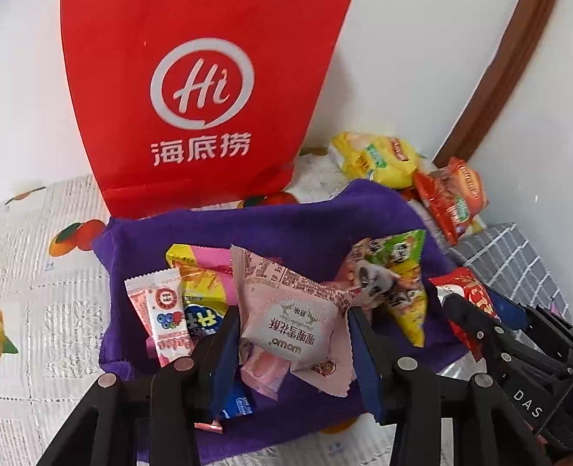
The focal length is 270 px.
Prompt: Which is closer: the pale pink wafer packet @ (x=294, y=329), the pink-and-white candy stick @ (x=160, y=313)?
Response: The pale pink wafer packet.

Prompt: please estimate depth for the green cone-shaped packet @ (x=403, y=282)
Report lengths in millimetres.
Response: 208 mm.

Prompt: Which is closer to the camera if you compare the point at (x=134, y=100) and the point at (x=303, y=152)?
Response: The point at (x=134, y=100).

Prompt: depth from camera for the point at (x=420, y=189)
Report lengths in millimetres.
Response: 374 mm.

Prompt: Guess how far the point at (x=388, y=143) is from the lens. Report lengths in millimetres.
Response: 396 mm.

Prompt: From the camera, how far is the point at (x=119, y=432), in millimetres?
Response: 46 mm.

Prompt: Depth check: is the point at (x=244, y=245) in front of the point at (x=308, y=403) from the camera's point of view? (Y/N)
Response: N.

